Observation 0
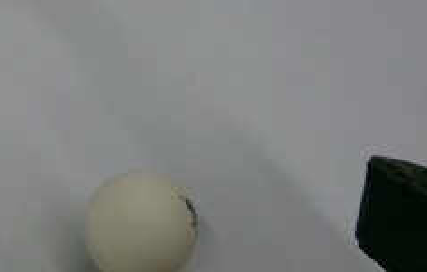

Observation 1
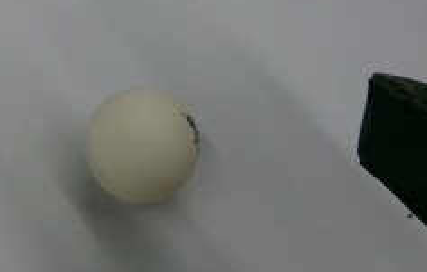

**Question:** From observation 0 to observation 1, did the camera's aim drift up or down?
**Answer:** Down

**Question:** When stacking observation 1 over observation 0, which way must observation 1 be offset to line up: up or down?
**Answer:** Down

